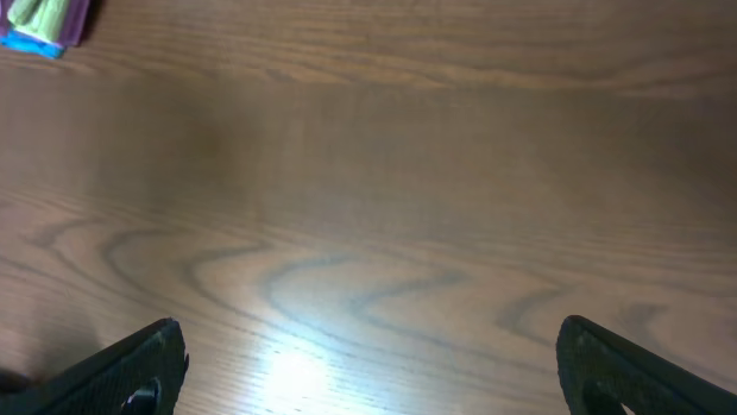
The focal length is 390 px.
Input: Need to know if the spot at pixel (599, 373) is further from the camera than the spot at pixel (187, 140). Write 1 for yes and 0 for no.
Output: 0
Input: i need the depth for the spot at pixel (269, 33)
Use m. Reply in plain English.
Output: Around 0.431 m.
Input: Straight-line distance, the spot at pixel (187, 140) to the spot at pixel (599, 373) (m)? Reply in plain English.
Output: ~0.452 m
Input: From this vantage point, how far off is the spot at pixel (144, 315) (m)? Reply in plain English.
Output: The depth is 0.418 m.
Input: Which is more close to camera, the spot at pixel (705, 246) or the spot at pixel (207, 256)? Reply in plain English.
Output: Should be the spot at pixel (705, 246).
